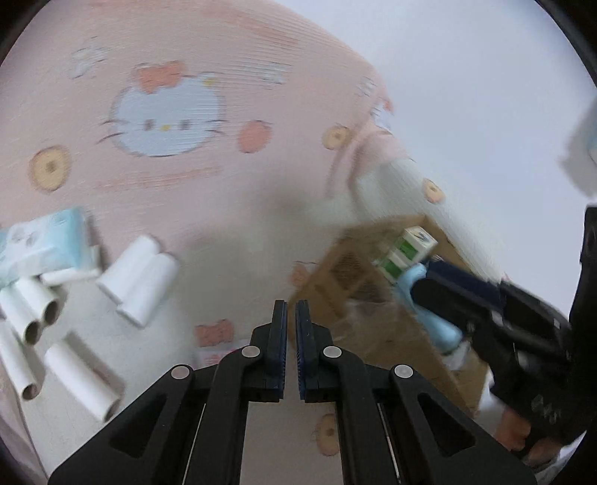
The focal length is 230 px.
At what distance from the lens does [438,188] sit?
1.422 ft

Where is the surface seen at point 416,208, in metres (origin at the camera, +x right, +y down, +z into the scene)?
(0.243, -0.081, 0.412)

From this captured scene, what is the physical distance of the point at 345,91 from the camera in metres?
0.398

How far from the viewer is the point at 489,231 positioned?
0.387 meters

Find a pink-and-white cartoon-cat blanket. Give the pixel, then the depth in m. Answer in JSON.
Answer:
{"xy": [168, 123], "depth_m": 0.256}

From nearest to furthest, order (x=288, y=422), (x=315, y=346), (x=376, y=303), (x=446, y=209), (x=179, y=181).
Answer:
1. (x=315, y=346)
2. (x=376, y=303)
3. (x=288, y=422)
4. (x=179, y=181)
5. (x=446, y=209)

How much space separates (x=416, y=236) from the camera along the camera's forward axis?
1.232ft

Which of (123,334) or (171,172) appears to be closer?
(123,334)

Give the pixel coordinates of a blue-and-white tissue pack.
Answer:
(41, 243)

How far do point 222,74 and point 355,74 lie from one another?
0.978ft

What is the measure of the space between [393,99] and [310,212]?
399 mm

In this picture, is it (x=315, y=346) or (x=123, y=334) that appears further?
(x=123, y=334)

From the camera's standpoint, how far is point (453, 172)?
44.5cm

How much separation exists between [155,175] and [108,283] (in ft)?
0.564

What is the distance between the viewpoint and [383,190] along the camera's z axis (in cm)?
45.1

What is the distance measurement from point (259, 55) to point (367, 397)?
0.404 meters

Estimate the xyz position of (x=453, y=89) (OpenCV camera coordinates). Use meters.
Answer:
(0.411, -0.418, 0.381)

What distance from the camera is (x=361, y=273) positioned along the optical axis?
0.215 meters

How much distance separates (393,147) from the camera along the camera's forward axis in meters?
0.464
